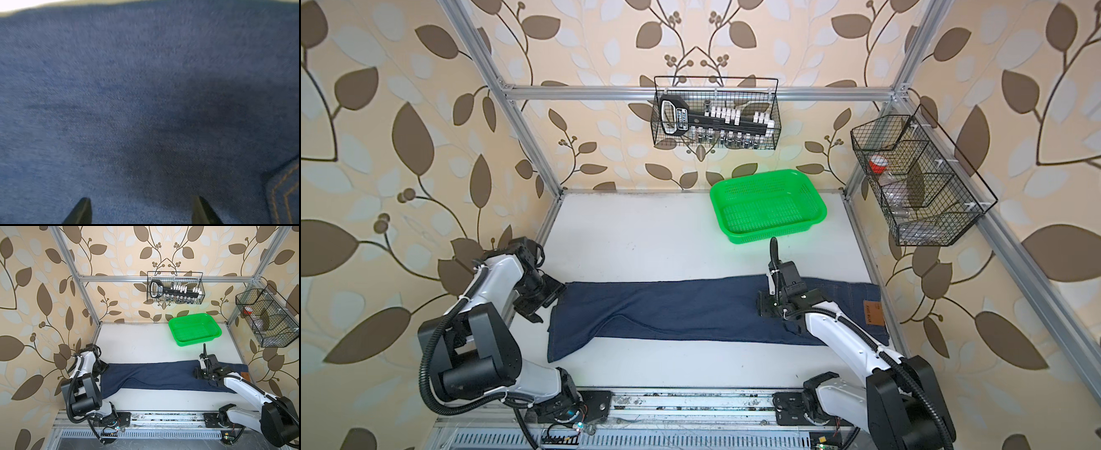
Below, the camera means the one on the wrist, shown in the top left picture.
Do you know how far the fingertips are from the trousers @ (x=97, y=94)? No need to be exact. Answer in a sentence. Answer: The distance from the fingertips to the trousers @ (x=97, y=94) is 3 inches.
